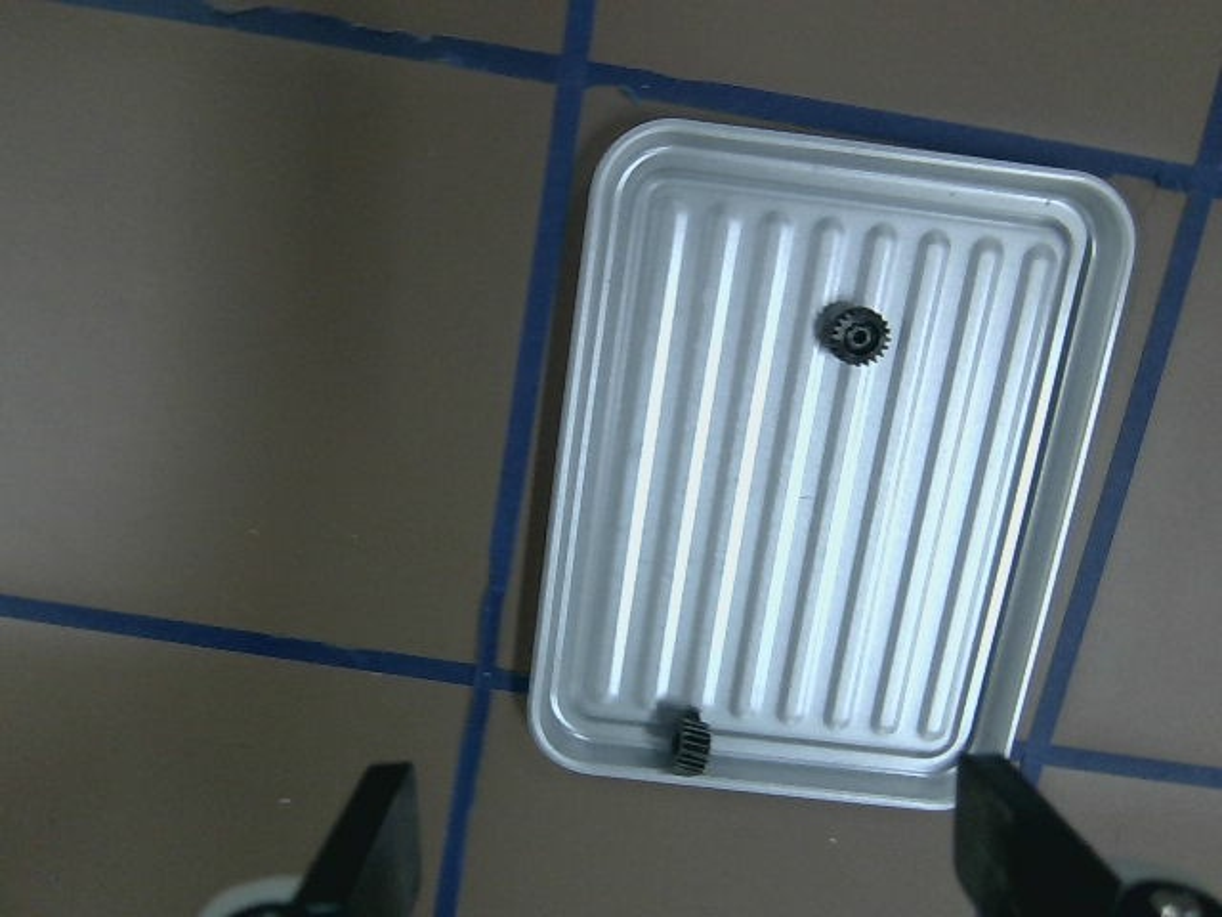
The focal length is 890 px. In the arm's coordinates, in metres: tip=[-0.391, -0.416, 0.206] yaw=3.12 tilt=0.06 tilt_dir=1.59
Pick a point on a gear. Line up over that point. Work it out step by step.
Gear: at (854, 335)
Spot straight below the gripper: (644, 519)
Gap right in the image ≈ 0.080 m
Gap up in the image ≈ 0.072 m
Image right, in the arm's axes = (cos(yaw), sin(yaw)) = (cos(3.12), sin(3.12)) = (-1.000, 0.022)
Image up, in the arm's axes = (-sin(yaw), cos(yaw)) = (-0.022, -1.000)
Move = gap right × image right + gap up × image up = 0.080 × (-1.000, 0.022) + 0.072 × (-0.022, -1.000) = (-0.082, -0.070) m
Target = tip + move = (-0.391, -0.416) + (-0.082, -0.070) = (-0.473, -0.486) m
Distance to move = √((-0.082)² + (-0.070)²) = 0.108 m
Lined up before the move (within 0.02 m)? 0.108 ≥ 0.02, so no
